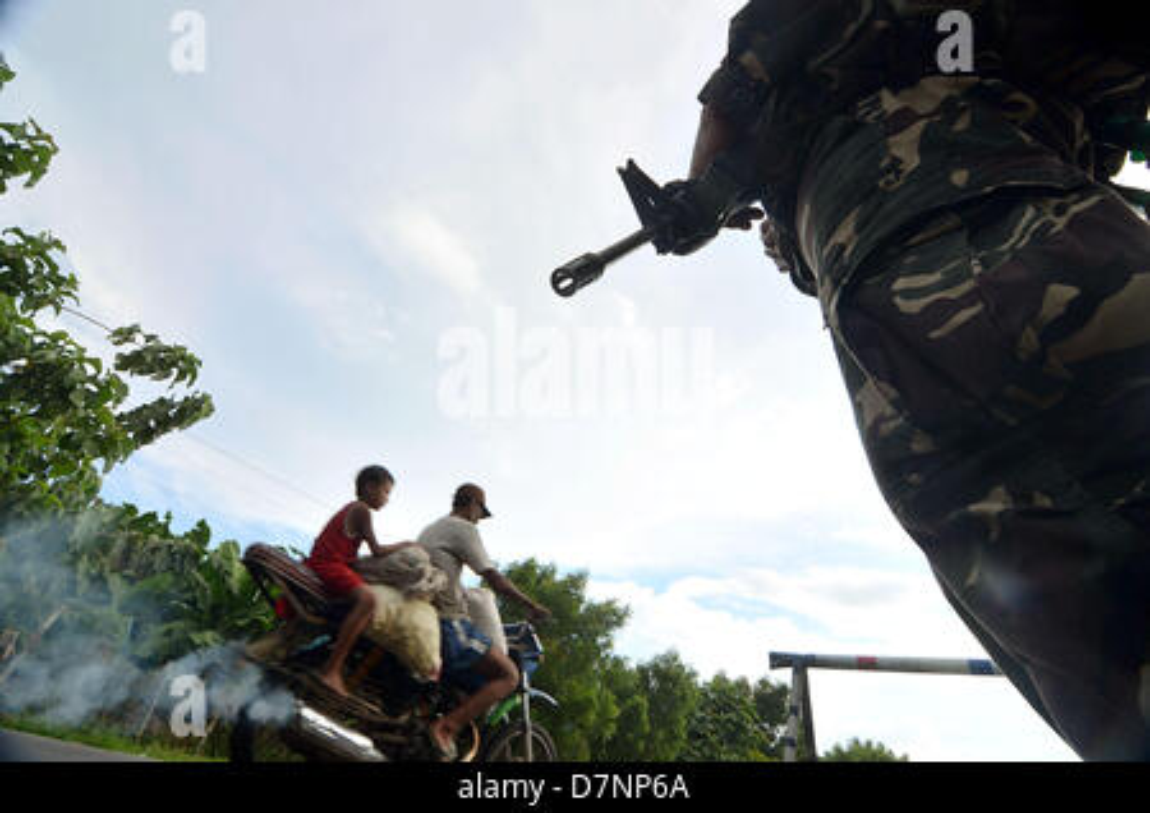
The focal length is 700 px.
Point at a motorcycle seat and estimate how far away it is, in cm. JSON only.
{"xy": [292, 584], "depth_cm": 346.4}
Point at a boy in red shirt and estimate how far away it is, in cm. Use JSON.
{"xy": [341, 561], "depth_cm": 379.0}
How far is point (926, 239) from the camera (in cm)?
150.0
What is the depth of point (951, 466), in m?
1.459
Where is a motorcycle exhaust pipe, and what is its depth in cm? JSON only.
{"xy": [330, 737], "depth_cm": 330.0}
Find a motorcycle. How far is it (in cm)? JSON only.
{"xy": [371, 689], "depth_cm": 391.1}
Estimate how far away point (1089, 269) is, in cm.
136.2
